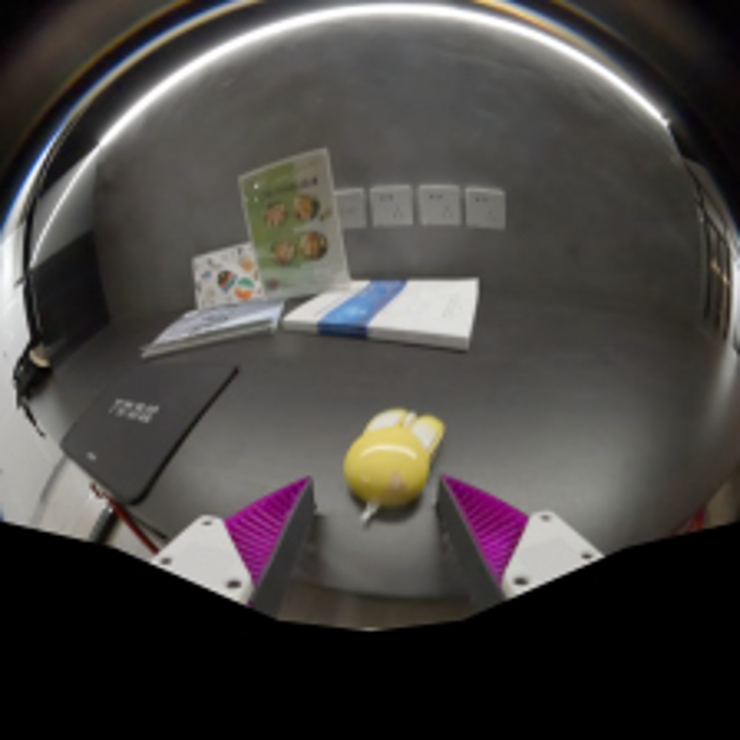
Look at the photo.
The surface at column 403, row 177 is 26 centimeters above the table.
